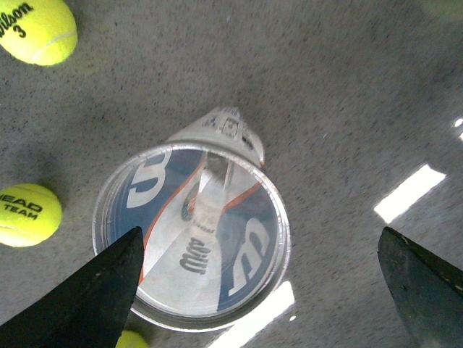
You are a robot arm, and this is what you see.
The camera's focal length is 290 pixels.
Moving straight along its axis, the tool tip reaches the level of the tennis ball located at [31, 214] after 15.6 cm.
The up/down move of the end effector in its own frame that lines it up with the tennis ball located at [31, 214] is 10.7 cm down.
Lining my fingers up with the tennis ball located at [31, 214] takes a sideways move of 21.1 cm to the left.
